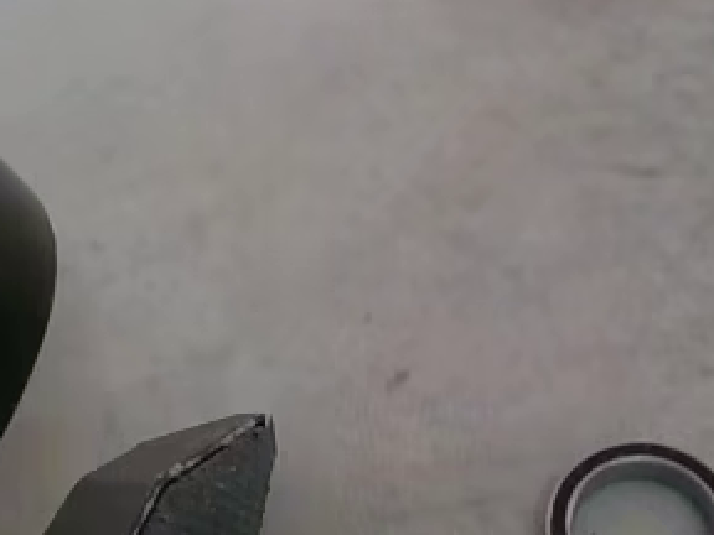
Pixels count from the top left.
Depth-wise, of the spot at pixel x=549, y=30 and the spot at pixel x=665, y=375, the nearer is the spot at pixel x=665, y=375.
Depth-wise, of the spot at pixel x=152, y=95 and the spot at pixel x=306, y=439, the nearer is the spot at pixel x=306, y=439.
Depth-wise, of the spot at pixel x=410, y=496 and the spot at pixel x=556, y=75, the nearer is the spot at pixel x=410, y=496.
